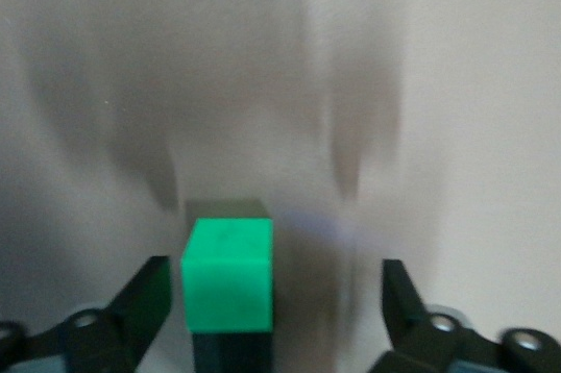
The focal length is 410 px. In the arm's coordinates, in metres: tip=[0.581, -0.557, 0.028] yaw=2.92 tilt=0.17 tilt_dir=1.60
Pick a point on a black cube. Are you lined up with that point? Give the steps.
Black cube: pixel (232, 355)
Spot straight below the gripper: (277, 288)
Error right in the image ≈ -0.024 m
Error up in the image ≈ -0.054 m
Image right, in the arm's axes = (cos(yaw), sin(yaw)) = (cos(2.92), sin(2.92)) = (-0.976, 0.220)
Image up, in the arm's axes = (-sin(yaw), cos(yaw)) = (-0.220, -0.976)
Move = error right × image right + error up × image up = -0.024 × (-0.976, 0.220) + (-0.054) × (-0.220, -0.976) = (0.035, 0.047) m
Goal = tip + move = (0.581, -0.557) + (0.035, 0.047) = (0.616, -0.510) m
Distance to move = √(0.035² + 0.047²) = 0.059 m
Lined up (within 0.02 m)? 0.059 ≥ 0.02, so no
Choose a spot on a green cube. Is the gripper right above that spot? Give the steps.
Green cube: pixel (228, 275)
Spot straight below the gripper: (277, 288)
Error right in the image ≈ -0.016 m
Error up in the image ≈ 0.017 m
Image right, in the arm's axes = (cos(yaw), sin(yaw)) = (cos(2.92), sin(2.92)) = (-0.976, 0.220)
Image up, in the arm's axes = (-sin(yaw), cos(yaw)) = (-0.220, -0.976)
Move = error right × image right + error up × image up = -0.016 × (-0.976, 0.220) + 0.017 × (-0.220, -0.976) = (0.012, -0.020) m
Goal = tip + move = (0.581, -0.557) + (0.012, -0.020) = (0.593, -0.577) m
Distance to move = √(0.012² + (-0.020)²) = 0.023 m
Lined up (within 0.02 m)? 0.023 ≥ 0.02, so no
